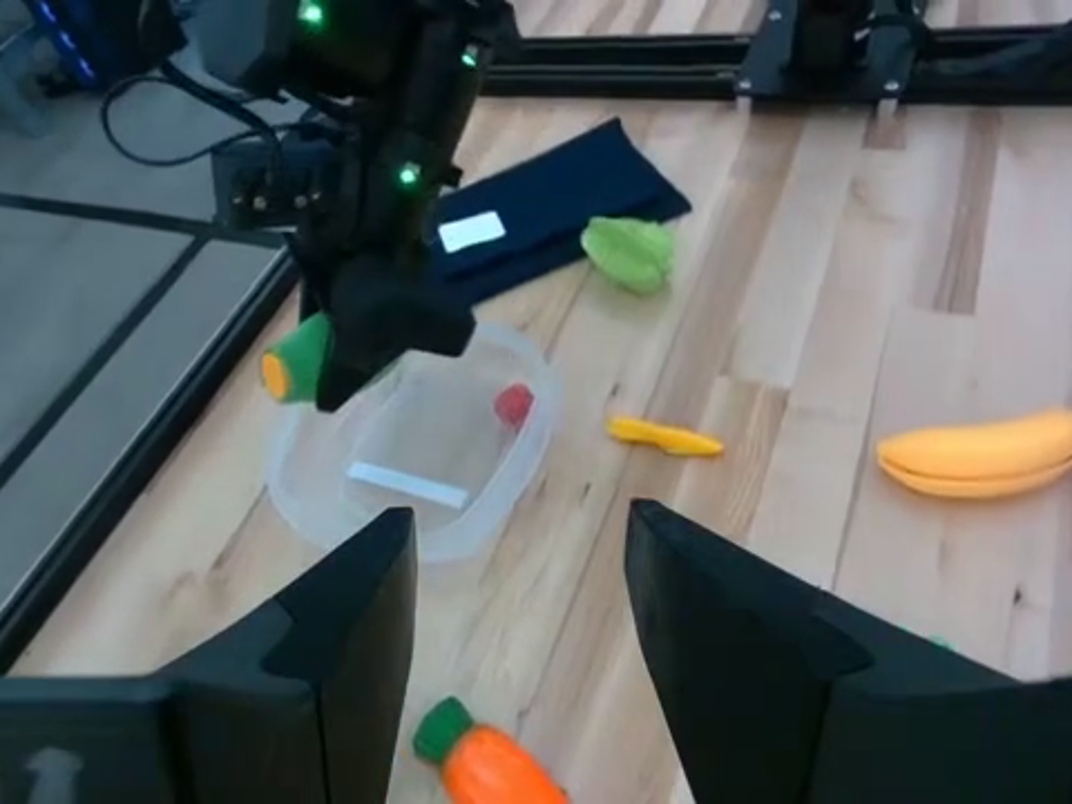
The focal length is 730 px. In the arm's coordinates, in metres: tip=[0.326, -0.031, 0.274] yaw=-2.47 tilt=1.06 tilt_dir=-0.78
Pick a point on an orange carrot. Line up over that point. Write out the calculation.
Orange carrot: at (487, 767)
Where the gripper would land: below the picture
Offset right in the picture ≈ -0.048 m
Offset up in the picture ≈ 0.031 m
Picture right, in the arm's axes = (cos(yaw), sin(yaw)) = (cos(-2.47), sin(-2.47)) = (-0.783, -0.622)
Picture up, in the arm's axes = (-sin(yaw), cos(yaw)) = (0.622, -0.783)
Move = offset right * picture right + offset up * picture up = -0.048 * (-0.783, -0.622) + 0.031 * (0.622, -0.783) = (0.057, 0.006) m
New position = tip + move = (0.326, -0.031) + (0.057, 0.006) = (0.383, -0.025) m
Length of the move = sqrt(0.057^2 + 0.006^2) = 0.057 m
Already lined up (within 0.02 m)? 0.057 >= 0.02, so no
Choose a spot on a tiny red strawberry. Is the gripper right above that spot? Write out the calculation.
Tiny red strawberry: at (514, 403)
Where the gripper would land: below the picture
Offset right in the picture ≈ -0.022 m
Offset up in the picture ≈ 0.240 m
Picture right, in the arm's axes = (cos(yaw), sin(yaw)) = (cos(-2.47), sin(-2.47)) = (-0.783, -0.622)
Picture up, in the arm's axes = (-sin(yaw), cos(yaw)) = (0.622, -0.783)
Move = offset right * picture right + offset up * picture up = -0.022 * (-0.783, -0.622) + 0.240 * (0.622, -0.783) = (0.167, -0.174) m
New position = tip + move = (0.326, -0.031) + (0.167, -0.174) = (0.493, -0.205) m
Length of the move = sqrt(0.167^2 + (-0.174)^2) = 0.241 m
Lined up (within 0.02 m)? 0.241 >= 0.02, so no
